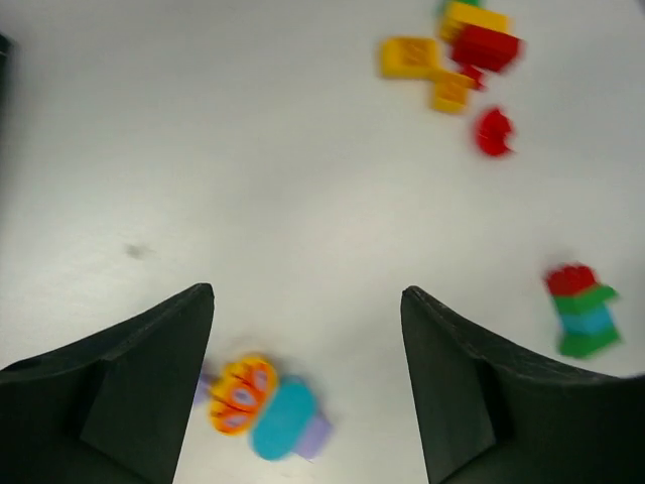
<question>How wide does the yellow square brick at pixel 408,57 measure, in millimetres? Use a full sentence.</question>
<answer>The yellow square brick at pixel 408,57 is roughly 36 mm across.</answer>
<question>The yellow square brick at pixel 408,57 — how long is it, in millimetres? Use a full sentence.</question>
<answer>The real-world length of the yellow square brick at pixel 408,57 comes to approximately 55 mm.</answer>
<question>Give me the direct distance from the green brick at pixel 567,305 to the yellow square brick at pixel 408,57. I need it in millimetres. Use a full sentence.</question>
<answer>The distance of the green brick at pixel 567,305 from the yellow square brick at pixel 408,57 is about 282 mm.</answer>
